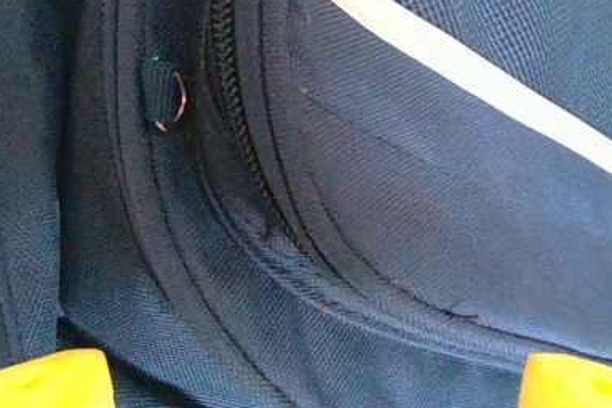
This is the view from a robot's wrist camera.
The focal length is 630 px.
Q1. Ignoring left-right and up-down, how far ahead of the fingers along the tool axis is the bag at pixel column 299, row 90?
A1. 0.038 m

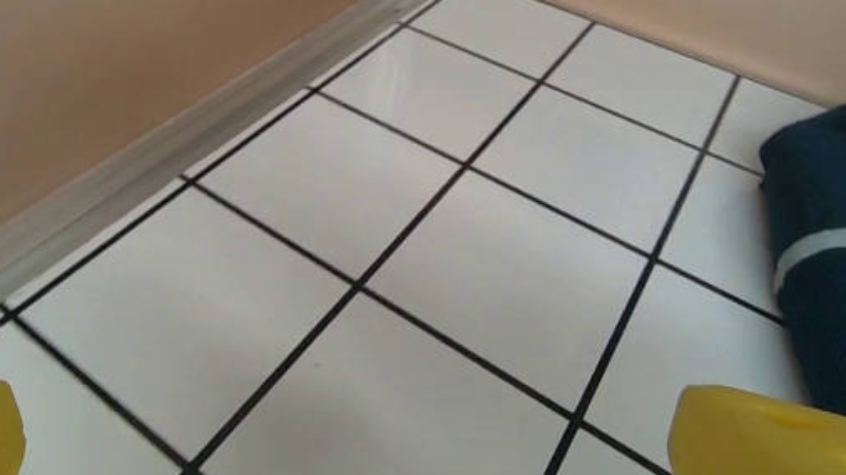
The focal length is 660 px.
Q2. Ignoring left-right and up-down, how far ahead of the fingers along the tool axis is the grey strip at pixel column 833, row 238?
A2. 0.161 m

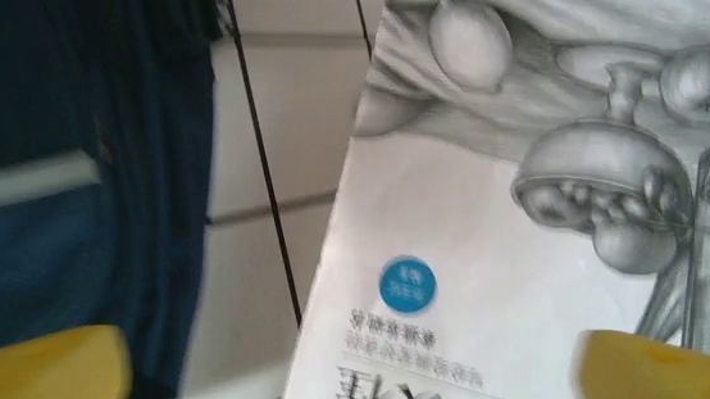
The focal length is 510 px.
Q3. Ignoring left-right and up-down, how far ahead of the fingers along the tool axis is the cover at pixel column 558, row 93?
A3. 0.082 m

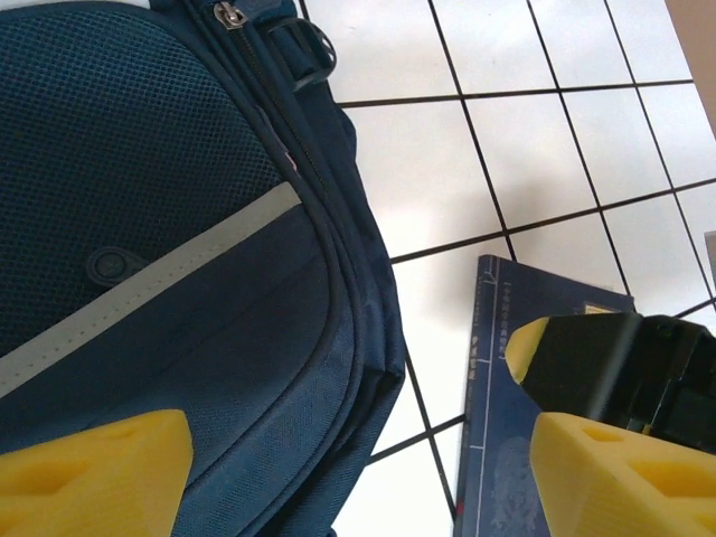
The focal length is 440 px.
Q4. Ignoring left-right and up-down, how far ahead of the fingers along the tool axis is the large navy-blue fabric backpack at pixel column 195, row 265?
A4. 0.065 m

